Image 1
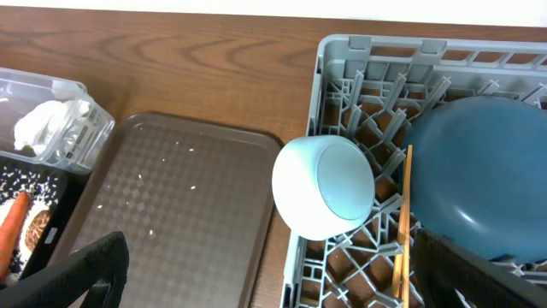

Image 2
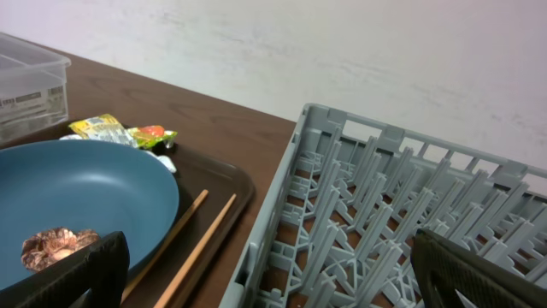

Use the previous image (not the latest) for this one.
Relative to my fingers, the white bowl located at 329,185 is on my right.
